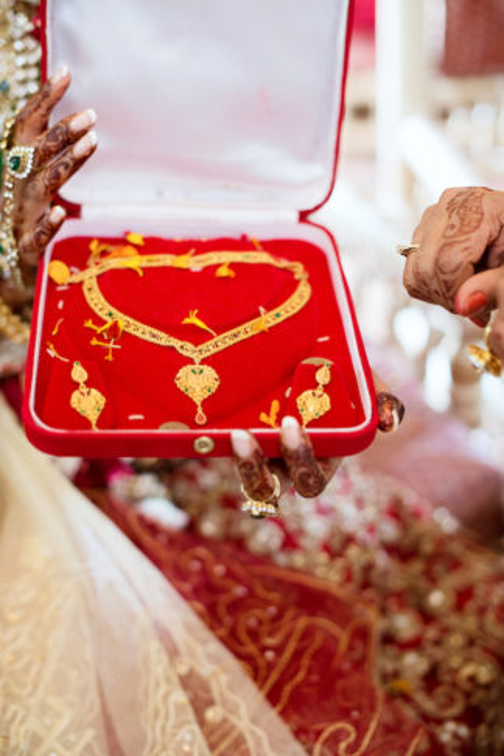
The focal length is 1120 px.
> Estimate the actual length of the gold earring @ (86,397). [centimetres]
roughly 3.8 centimetres
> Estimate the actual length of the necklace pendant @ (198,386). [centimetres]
roughly 3.4 centimetres
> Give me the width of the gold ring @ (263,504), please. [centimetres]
roughly 2.2 centimetres
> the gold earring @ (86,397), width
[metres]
roughly 0.018 metres
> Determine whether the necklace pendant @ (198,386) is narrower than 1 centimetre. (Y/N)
N
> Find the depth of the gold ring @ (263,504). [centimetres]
roughly 58.5 centimetres
